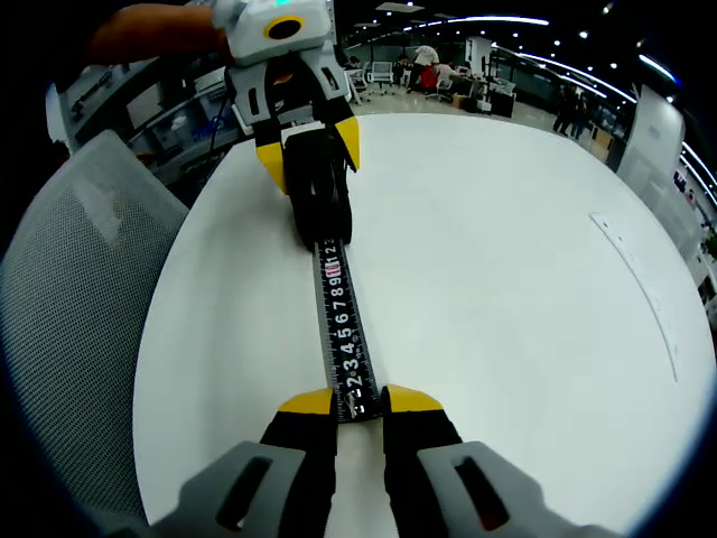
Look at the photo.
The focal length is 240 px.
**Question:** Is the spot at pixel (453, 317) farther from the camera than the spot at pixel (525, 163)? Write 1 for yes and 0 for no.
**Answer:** 0

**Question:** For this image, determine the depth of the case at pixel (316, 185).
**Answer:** about 159mm

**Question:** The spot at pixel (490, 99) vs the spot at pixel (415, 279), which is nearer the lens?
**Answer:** the spot at pixel (415, 279)

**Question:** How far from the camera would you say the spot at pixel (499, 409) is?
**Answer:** about 112mm

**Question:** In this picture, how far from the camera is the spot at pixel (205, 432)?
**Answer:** about 107mm

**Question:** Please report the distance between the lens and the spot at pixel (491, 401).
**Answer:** about 116mm

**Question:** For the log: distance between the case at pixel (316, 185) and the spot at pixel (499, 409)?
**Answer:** about 194mm

